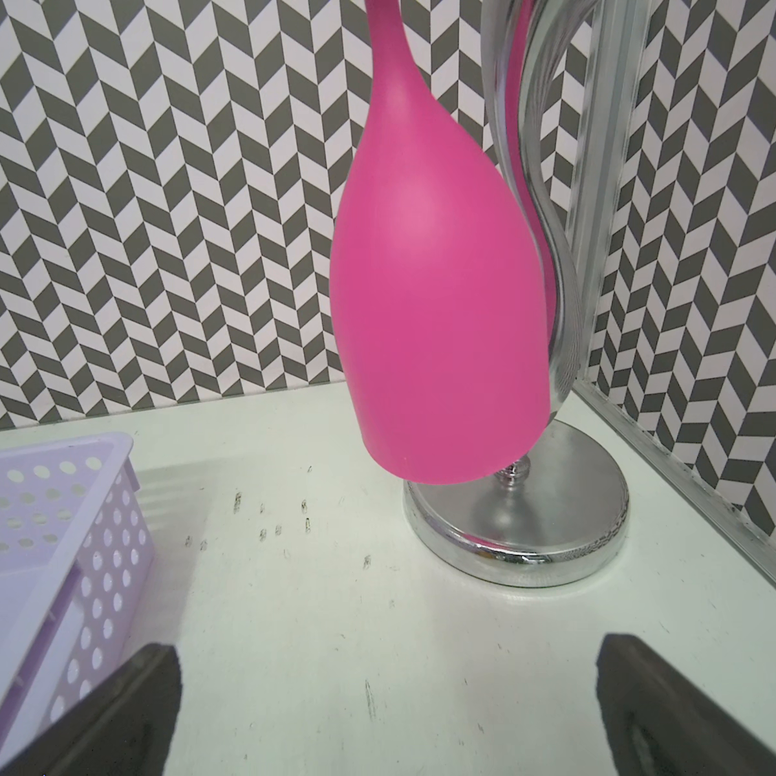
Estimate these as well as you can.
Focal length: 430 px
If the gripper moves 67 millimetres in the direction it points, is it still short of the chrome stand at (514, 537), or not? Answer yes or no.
yes
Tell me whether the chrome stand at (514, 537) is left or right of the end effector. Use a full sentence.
From the hand's current position, the chrome stand at (514, 537) is to the right.
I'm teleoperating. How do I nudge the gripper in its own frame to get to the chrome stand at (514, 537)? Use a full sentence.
The gripper should go 90 millimetres to the right, 92 millimetres down and 136 millimetres forward.
